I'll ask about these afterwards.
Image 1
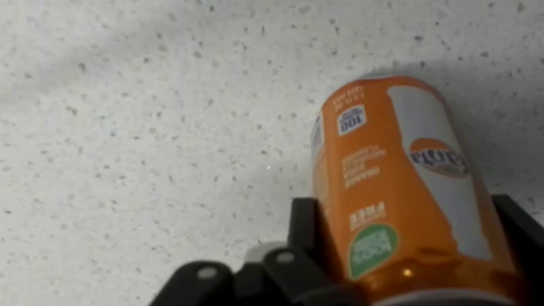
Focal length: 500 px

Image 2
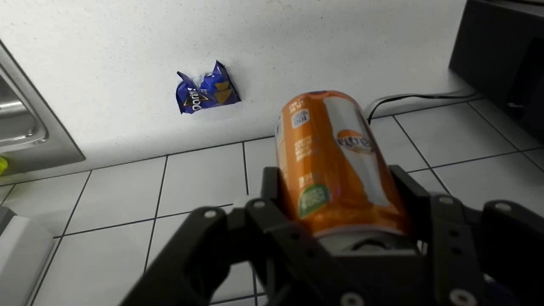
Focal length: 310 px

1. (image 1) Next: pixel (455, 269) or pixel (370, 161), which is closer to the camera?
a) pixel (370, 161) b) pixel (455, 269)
b) pixel (455, 269)
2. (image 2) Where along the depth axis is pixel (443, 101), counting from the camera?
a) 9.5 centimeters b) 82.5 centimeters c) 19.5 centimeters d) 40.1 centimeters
b) 82.5 centimeters
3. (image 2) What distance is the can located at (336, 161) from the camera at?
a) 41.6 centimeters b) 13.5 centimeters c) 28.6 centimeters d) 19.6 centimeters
b) 13.5 centimeters
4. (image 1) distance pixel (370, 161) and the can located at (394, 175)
1.0 centimeters
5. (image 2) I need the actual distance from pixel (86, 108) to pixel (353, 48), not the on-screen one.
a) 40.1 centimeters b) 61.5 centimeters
b) 61.5 centimeters
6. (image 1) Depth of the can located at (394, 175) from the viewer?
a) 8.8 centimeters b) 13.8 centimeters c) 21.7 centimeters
b) 13.8 centimeters
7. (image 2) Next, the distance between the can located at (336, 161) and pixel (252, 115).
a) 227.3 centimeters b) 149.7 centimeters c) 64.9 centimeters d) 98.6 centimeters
c) 64.9 centimeters
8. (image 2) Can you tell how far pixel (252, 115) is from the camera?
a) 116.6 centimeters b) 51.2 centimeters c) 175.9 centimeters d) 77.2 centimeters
d) 77.2 centimeters
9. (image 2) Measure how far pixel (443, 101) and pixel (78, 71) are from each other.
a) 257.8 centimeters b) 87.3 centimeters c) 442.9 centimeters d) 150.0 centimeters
b) 87.3 centimeters
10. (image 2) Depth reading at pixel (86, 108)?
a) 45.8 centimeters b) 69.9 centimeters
b) 69.9 centimeters
